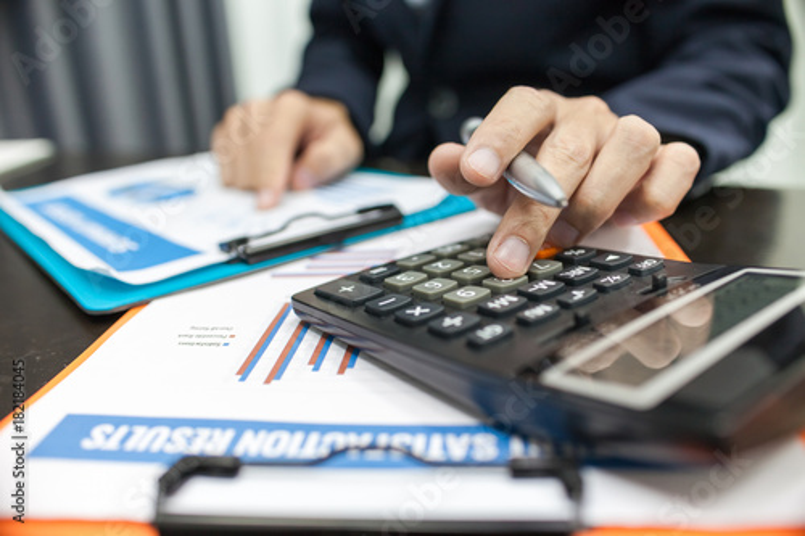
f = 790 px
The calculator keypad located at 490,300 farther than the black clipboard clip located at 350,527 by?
Approx. 71 millimetres
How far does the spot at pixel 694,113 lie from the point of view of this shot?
Approx. 443 millimetres
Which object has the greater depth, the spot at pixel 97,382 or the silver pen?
The silver pen
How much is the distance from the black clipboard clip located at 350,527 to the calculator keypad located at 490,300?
Approx. 102 millimetres
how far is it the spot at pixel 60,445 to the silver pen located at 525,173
Approx. 195 millimetres
